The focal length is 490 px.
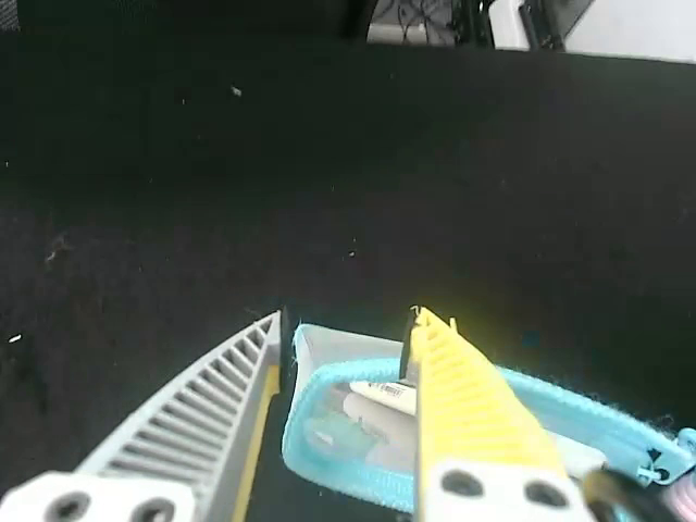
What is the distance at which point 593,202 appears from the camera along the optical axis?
1.387 ft

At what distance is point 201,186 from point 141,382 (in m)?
0.157

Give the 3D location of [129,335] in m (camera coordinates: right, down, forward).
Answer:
(-0.144, 0.057, 0.347)

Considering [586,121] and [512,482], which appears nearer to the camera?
[512,482]

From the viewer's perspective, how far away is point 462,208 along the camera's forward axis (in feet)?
1.347

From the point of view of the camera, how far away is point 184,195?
39.5cm

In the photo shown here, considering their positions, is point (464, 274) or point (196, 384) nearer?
point (196, 384)

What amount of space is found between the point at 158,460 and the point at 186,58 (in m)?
0.437

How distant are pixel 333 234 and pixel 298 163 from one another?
0.234ft

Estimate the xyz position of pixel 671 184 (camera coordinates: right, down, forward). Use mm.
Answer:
(295, -62, 436)

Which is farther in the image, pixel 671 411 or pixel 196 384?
pixel 671 411

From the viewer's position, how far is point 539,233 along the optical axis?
40.7 cm

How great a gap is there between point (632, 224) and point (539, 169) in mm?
88

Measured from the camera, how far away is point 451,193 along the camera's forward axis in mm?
415

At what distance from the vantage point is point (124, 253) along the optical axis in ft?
1.217

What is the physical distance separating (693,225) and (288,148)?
35.0 cm

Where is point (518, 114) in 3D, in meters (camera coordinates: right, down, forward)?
(0.166, -0.128, 0.453)

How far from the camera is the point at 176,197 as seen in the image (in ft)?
1.290

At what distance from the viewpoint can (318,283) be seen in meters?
0.373

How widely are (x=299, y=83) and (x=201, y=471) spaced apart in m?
0.413

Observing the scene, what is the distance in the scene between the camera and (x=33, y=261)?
0.363 meters
